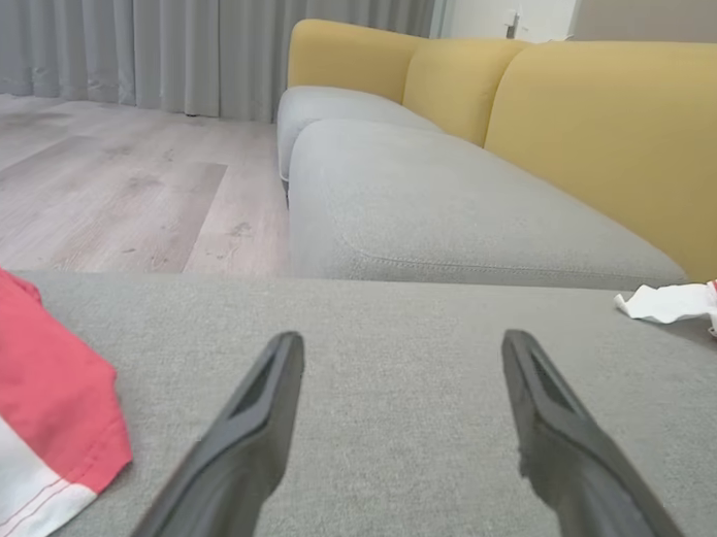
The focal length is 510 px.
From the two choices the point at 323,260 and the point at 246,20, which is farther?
the point at 246,20

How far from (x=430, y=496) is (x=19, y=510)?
0.16 meters

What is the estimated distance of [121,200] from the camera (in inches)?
66.93

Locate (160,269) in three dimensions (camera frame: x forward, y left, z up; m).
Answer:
(1.265, 0.477, -0.005)

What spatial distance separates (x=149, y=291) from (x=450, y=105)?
5.897ft

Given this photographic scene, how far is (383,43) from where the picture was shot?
2638 millimetres

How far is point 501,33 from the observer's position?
233.3 centimetres

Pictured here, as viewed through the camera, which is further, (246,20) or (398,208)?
(246,20)

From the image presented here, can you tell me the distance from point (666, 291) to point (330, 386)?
0.32 metres

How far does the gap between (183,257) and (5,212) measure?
0.57 m

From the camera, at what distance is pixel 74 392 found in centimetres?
22.8

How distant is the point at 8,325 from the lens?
27.0 cm

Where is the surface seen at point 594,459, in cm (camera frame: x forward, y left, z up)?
(7.2, -3.6, -2.9)

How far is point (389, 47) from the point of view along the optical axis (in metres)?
2.64

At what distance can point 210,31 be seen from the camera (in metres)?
3.31

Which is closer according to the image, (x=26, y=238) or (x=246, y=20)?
(x=26, y=238)

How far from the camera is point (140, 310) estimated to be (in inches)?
13.49

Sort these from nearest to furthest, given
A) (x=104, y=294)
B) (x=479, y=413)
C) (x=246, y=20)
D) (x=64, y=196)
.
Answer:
(x=479, y=413), (x=104, y=294), (x=64, y=196), (x=246, y=20)

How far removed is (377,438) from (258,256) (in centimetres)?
121.9

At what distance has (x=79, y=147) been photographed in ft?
7.37

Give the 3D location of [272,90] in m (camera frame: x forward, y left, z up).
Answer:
(3.489, 0.559, 1.178)

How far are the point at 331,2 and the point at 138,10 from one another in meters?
1.17

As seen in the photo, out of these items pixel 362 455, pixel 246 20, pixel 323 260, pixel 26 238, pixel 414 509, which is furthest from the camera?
pixel 246 20
